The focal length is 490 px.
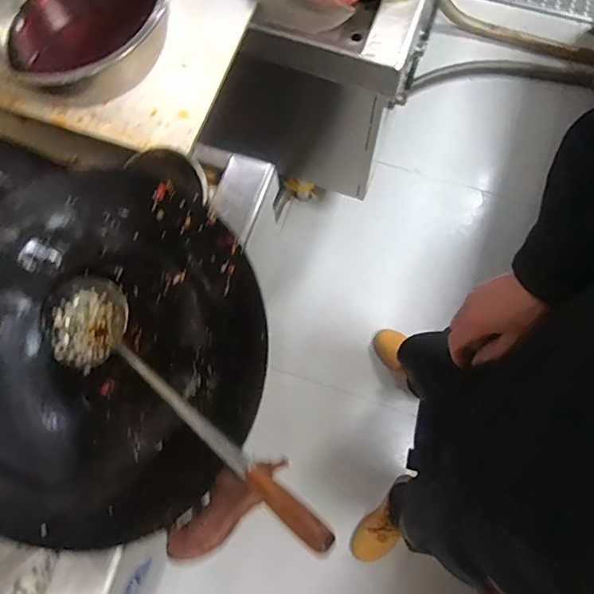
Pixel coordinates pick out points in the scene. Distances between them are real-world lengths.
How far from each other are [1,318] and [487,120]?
1565mm

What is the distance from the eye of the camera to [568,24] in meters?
1.770

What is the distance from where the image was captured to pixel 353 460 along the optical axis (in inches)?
59.61

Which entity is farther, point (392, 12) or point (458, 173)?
point (458, 173)

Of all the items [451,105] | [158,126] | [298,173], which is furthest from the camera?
[451,105]

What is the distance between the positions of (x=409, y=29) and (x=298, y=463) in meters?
1.180

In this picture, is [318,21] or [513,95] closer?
[318,21]

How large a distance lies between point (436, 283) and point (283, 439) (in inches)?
28.91

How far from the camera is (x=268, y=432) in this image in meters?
1.488

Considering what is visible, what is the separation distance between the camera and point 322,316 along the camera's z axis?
62.39 inches

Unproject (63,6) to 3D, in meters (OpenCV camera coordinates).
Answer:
(-0.424, -0.526, 0.884)

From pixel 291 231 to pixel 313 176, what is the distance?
18.7 centimetres

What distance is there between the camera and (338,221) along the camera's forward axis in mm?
1619

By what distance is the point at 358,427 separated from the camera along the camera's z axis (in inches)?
60.00

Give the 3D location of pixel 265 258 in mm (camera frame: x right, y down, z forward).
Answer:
(-100, -122, 1542)

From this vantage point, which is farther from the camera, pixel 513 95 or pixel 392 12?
pixel 513 95

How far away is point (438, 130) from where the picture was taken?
163.5 cm

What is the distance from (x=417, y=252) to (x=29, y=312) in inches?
49.95

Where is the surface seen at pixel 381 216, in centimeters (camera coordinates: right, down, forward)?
(28.3, -27.2, 163.9)

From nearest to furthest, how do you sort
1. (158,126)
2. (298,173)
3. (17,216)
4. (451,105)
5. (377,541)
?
(17,216)
(158,126)
(377,541)
(298,173)
(451,105)

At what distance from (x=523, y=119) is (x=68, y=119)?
56.42 inches

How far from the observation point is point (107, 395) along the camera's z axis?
2.277 ft

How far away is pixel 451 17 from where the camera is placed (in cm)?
174.6
